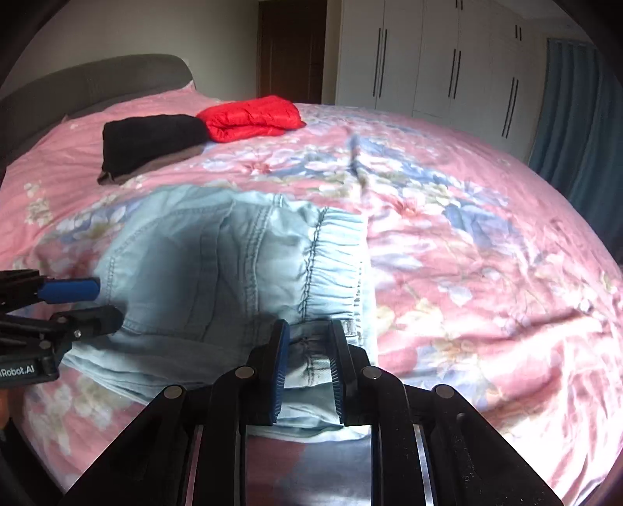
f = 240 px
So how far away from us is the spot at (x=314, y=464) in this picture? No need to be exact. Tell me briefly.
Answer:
The spot at (x=314, y=464) has a depth from the camera of 0.09 m.
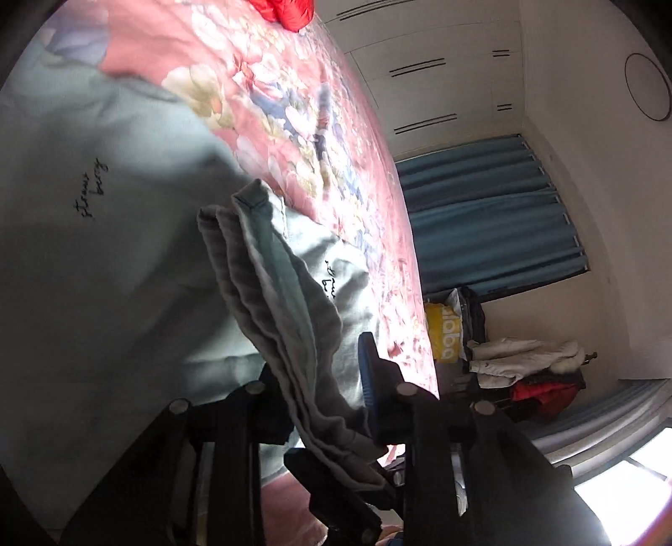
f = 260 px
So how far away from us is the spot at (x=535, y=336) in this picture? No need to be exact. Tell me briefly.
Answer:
The spot at (x=535, y=336) has a depth from the camera of 1.68 m.
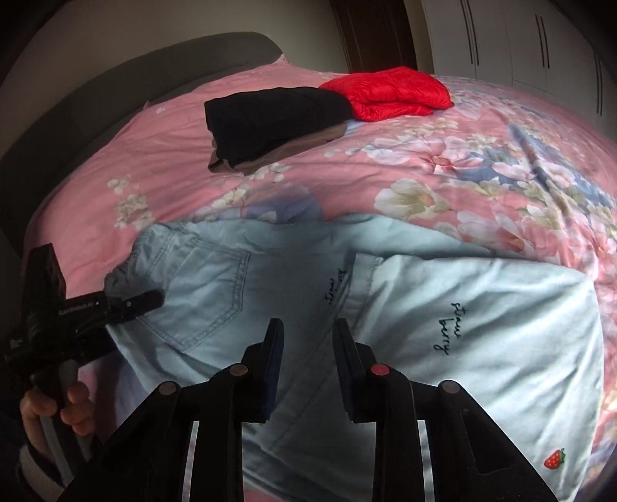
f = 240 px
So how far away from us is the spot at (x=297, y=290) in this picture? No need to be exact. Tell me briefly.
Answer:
The spot at (x=297, y=290) has a depth from the camera of 0.17 m.
